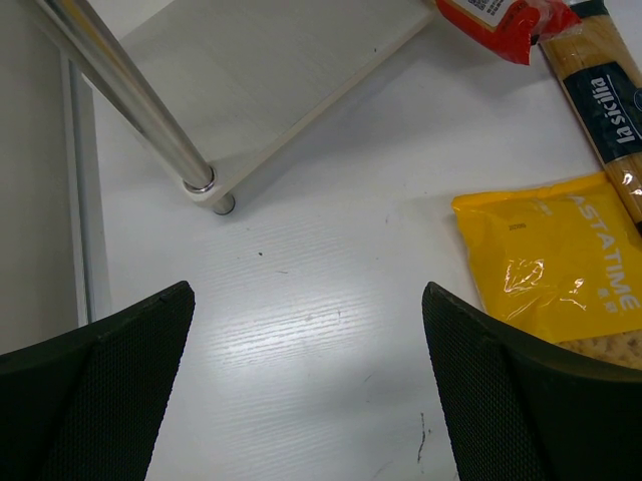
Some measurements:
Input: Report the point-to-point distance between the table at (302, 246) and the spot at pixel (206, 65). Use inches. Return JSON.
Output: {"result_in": 7.8}
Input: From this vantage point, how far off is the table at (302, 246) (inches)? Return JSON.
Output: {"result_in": 15.6}
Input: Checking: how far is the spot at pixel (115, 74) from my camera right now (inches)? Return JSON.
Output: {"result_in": 8.1}
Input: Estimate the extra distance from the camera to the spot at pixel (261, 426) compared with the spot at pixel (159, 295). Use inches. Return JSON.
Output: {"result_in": 8.9}
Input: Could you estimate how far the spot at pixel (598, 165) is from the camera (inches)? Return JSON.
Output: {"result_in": 15.7}
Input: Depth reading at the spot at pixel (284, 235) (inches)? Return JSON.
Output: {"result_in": 15.7}
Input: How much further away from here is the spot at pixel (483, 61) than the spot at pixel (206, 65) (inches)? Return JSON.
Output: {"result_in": 2.5}
